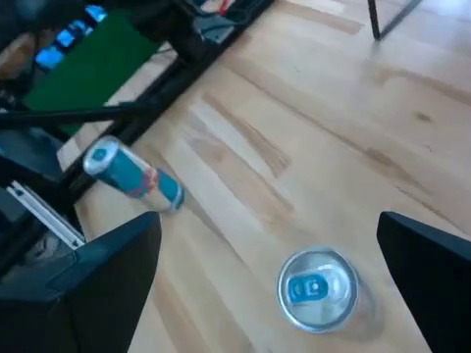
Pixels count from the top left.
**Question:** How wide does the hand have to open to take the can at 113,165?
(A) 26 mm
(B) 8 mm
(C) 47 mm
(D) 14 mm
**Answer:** C

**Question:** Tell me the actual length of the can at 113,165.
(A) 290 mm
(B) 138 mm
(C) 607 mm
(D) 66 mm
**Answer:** B

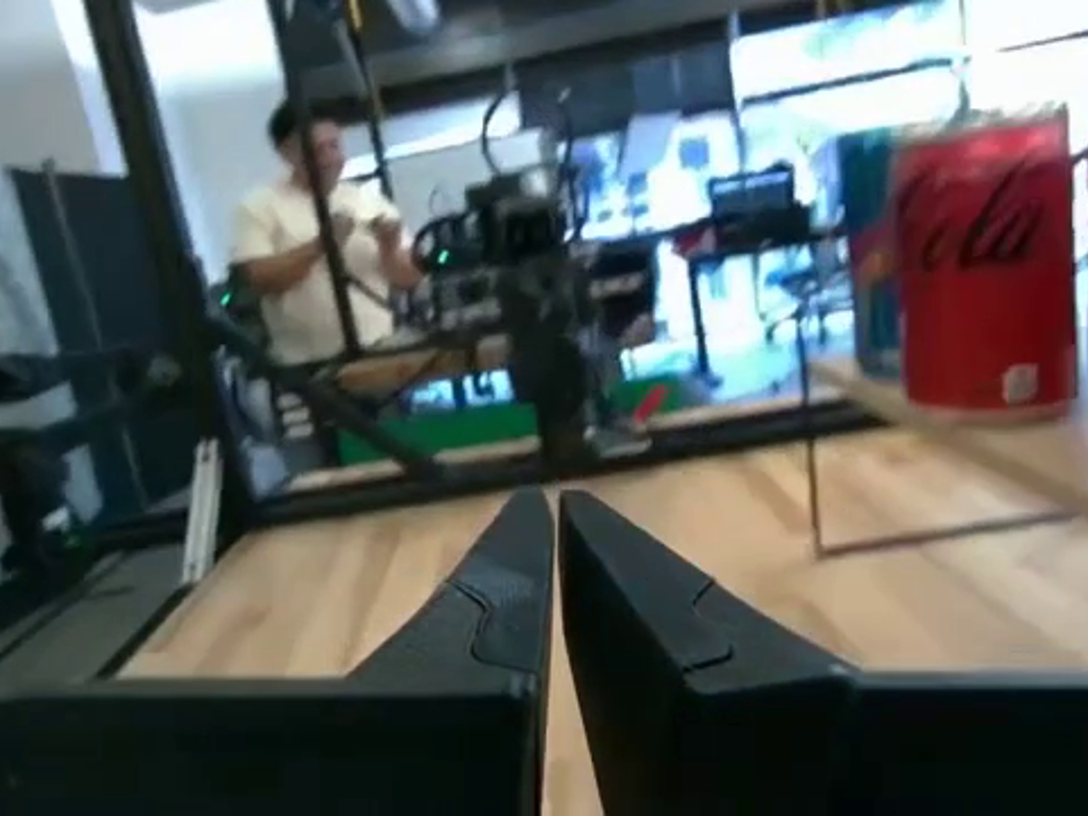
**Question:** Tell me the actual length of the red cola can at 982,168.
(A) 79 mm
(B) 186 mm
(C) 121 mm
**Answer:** C

